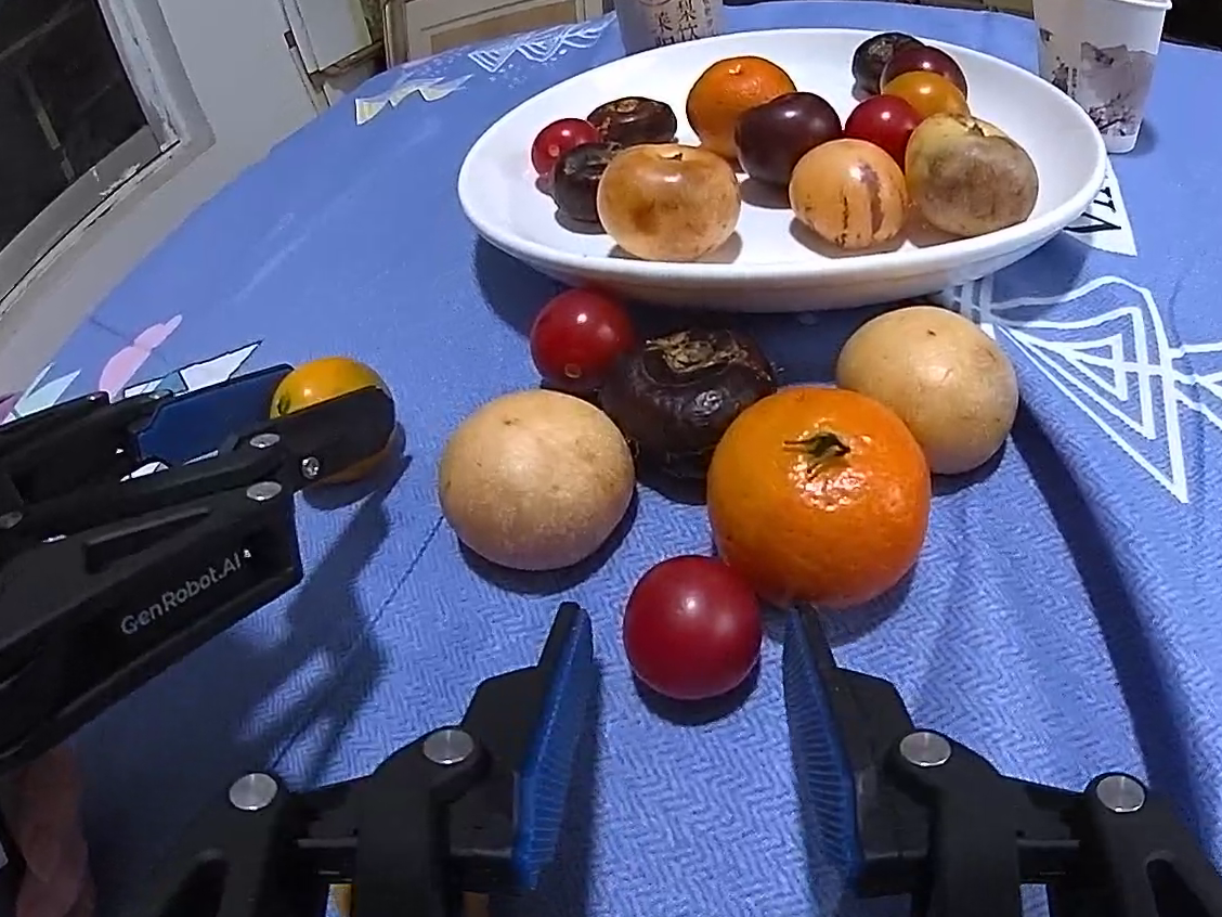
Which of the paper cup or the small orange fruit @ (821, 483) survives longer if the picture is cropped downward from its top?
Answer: The small orange fruit.
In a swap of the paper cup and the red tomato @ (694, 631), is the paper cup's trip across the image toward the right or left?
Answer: Left.
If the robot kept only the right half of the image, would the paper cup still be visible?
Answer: Yes.
